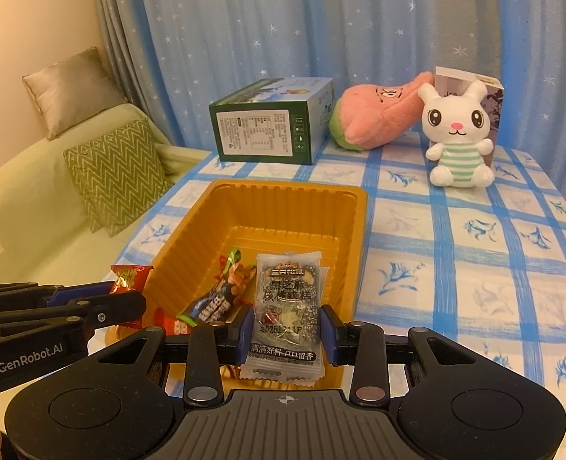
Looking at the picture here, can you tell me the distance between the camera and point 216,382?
6.0 centimetres

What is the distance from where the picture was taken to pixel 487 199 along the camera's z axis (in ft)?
1.31

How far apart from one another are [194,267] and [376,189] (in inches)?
12.06

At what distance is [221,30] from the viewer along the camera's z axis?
825 mm

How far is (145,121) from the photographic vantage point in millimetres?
1105

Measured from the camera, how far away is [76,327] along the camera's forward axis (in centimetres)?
9.7

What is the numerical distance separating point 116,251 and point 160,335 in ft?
3.43

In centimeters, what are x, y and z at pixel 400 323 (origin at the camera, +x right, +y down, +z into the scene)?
(12.3, 9.6, 27.0)

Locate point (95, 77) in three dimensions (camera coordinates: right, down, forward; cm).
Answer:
(-91.0, -75.7, 102.4)

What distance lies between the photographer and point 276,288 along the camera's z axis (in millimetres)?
149

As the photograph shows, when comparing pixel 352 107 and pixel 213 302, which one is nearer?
pixel 213 302

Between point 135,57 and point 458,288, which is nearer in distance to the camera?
point 458,288

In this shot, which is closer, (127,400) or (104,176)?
(127,400)

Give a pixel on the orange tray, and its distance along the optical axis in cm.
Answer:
(225, 223), 40.6 cm

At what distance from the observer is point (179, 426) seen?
4.4 centimetres

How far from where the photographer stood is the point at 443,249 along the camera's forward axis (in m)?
0.33

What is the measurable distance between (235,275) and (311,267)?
0.17 meters

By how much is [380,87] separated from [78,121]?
1.22m

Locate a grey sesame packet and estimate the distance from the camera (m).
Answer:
(287, 306), 0.140 m
